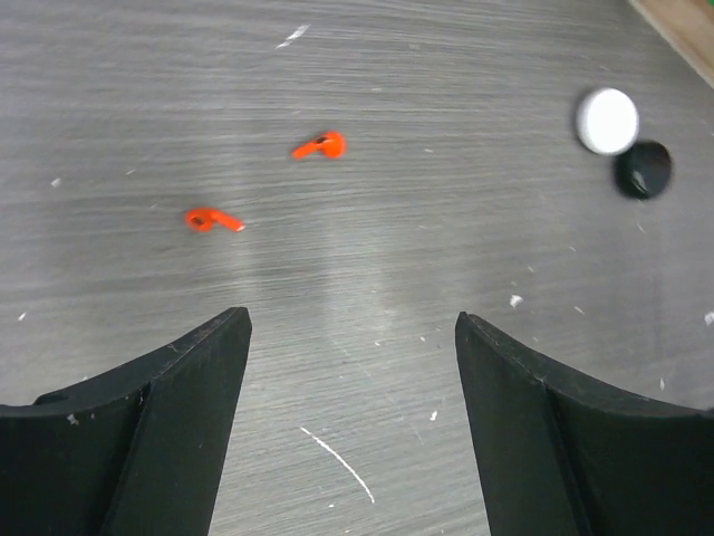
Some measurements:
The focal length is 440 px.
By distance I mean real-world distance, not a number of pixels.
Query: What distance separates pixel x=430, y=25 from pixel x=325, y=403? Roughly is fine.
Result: 10 inches
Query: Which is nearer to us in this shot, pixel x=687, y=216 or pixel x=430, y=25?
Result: pixel x=430, y=25
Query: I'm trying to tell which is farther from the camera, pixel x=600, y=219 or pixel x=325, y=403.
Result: pixel x=600, y=219
